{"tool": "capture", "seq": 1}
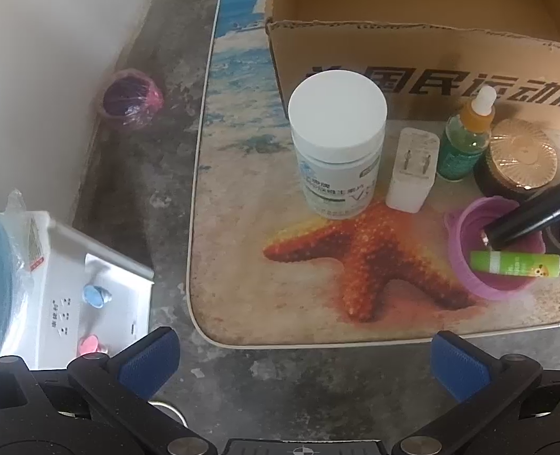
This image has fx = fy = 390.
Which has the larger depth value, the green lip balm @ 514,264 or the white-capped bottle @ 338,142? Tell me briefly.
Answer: It would be the green lip balm.
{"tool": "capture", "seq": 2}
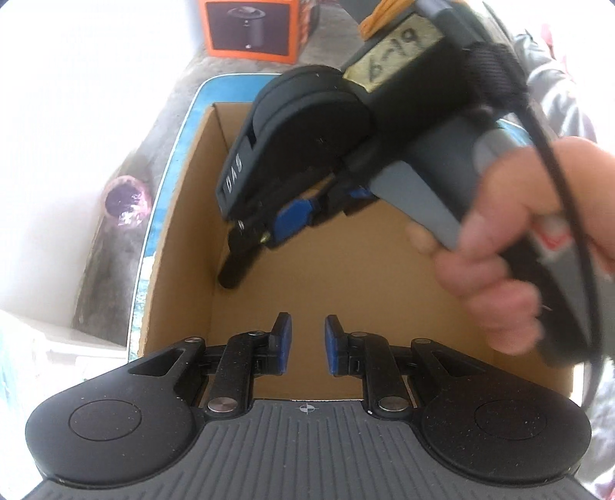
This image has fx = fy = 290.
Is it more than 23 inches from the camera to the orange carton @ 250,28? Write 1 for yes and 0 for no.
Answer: 1
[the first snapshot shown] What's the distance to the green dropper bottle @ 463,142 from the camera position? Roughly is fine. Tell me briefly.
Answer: That's 10 inches.
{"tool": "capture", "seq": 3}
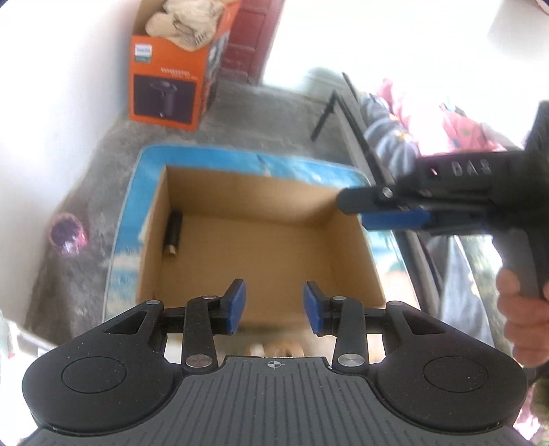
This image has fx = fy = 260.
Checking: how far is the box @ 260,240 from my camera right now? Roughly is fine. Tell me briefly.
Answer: It's 18 inches away.
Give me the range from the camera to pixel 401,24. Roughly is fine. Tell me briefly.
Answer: Estimated at 52 inches.
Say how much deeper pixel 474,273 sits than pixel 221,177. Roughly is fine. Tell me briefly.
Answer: It's 3 inches farther away.
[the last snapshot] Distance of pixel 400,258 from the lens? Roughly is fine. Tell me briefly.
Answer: Its depth is about 22 inches.
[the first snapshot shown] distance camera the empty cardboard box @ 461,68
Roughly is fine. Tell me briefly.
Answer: Looks like 9 inches.
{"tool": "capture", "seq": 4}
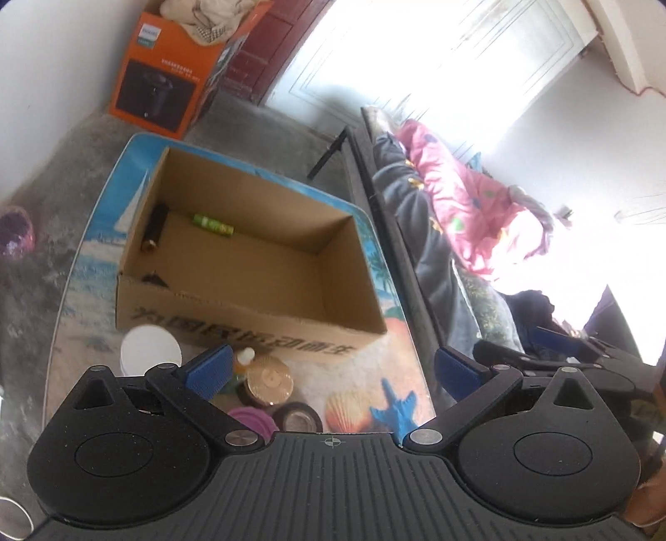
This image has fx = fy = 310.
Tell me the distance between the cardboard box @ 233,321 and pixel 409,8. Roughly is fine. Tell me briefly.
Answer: Looks like 81 inches.
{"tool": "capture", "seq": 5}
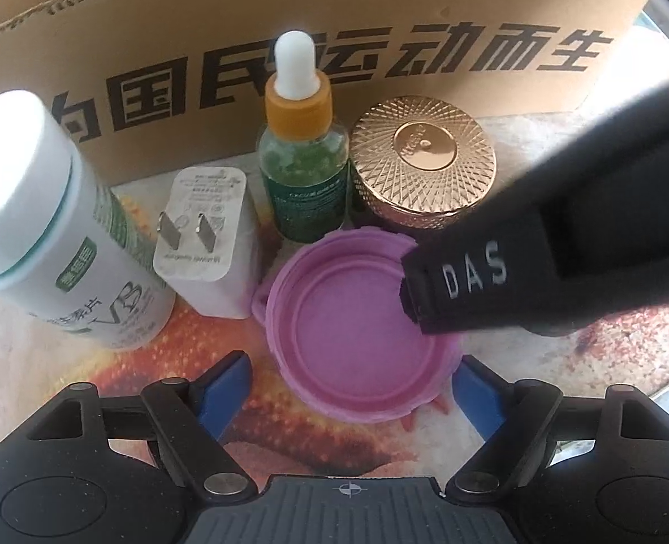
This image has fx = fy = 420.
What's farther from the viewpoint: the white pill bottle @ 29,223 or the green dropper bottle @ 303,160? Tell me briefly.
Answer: It would be the green dropper bottle.
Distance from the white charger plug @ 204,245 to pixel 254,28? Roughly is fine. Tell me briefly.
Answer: About 3 inches.
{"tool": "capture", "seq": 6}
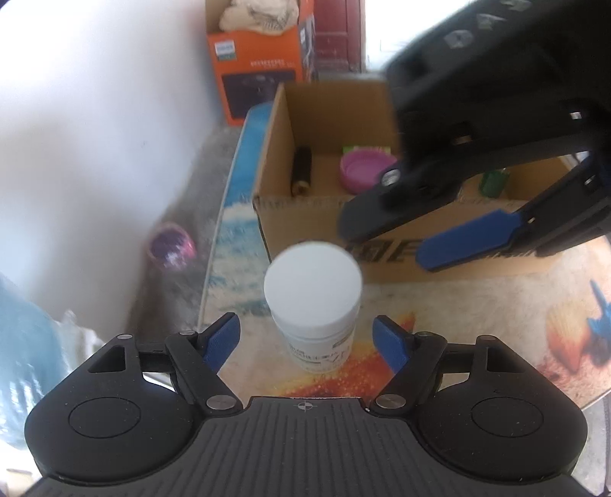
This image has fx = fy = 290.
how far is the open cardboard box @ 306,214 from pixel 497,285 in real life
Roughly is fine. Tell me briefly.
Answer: Estimated: 9 inches.
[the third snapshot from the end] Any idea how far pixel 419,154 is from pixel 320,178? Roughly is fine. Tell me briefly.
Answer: Around 30 inches, point to point.
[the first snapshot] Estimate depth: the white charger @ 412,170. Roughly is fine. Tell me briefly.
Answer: 10 inches or so.
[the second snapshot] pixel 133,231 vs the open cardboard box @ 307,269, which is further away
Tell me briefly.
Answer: Pixel 133,231, by depth.
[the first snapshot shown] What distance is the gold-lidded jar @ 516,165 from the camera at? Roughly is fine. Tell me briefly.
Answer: I'd estimate 10 inches.
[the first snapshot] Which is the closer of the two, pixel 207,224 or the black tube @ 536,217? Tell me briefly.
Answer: The black tube @ 536,217 is closer to the camera.
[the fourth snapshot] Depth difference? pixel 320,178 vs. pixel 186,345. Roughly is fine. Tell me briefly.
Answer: Looks like 54 inches.
